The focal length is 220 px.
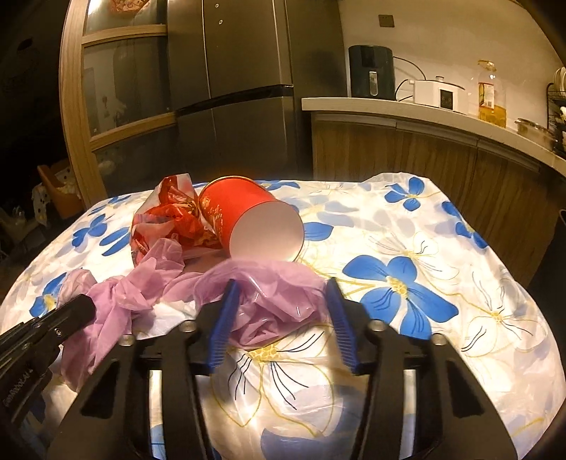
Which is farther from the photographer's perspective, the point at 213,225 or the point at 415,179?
the point at 415,179

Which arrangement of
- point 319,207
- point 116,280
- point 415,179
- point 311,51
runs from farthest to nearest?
point 311,51 > point 415,179 > point 319,207 > point 116,280

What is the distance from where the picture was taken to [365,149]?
0.69 meters

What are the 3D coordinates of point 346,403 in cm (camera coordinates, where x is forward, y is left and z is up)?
(8.1, -3.3, -8.7)

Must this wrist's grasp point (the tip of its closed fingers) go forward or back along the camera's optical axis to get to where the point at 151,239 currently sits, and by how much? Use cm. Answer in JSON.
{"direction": "forward", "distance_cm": 2.6}

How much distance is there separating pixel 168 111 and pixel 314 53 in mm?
866

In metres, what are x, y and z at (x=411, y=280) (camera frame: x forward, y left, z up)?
(0.156, -0.108, -0.041)

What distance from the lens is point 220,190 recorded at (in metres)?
0.17

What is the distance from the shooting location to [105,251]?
0.21 metres

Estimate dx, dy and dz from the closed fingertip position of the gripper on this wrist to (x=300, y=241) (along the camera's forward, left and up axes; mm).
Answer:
(21, -12, 30)

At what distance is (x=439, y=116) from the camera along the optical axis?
463 mm

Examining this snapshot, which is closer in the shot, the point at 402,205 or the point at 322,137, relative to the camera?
the point at 402,205

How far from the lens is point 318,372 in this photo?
0.10m

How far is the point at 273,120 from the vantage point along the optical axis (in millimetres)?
687

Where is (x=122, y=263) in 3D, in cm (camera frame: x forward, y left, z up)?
(19.0, 17.2, -3.5)

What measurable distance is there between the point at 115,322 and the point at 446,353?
0.581 feet

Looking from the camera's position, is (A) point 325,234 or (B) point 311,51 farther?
(B) point 311,51

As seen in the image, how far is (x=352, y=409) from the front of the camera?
78 mm

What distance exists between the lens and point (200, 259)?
0.17 metres

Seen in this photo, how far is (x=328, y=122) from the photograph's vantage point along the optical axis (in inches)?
28.11

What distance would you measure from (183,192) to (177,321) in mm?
107

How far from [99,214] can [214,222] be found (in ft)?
1.17

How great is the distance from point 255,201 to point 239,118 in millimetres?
764

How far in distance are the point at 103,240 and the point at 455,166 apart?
2.930 ft

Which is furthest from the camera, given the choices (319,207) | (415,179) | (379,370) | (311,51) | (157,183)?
(157,183)

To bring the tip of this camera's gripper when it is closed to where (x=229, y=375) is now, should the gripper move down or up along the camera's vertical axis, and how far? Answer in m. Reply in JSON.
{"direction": "down", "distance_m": 0.044}

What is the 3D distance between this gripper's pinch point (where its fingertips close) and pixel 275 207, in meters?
0.05
